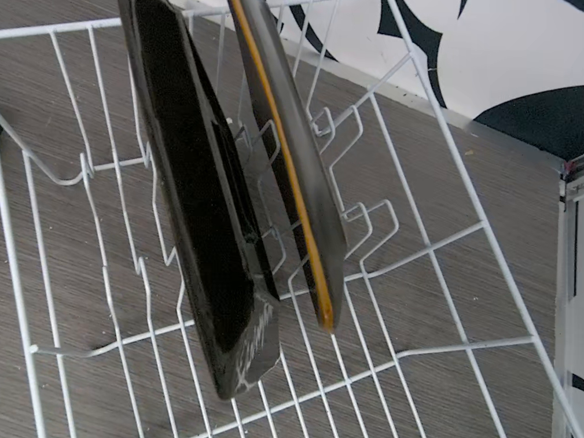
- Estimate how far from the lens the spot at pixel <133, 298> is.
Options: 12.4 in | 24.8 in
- 12.4 in
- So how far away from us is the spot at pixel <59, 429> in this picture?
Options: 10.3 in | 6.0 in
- 10.3 in
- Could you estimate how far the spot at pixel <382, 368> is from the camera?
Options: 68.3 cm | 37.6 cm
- 37.6 cm
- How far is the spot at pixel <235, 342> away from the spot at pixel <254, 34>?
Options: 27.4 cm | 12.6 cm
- 12.6 cm
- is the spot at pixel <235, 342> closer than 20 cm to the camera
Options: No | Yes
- Yes
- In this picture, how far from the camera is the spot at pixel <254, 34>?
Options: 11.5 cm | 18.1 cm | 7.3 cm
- 18.1 cm
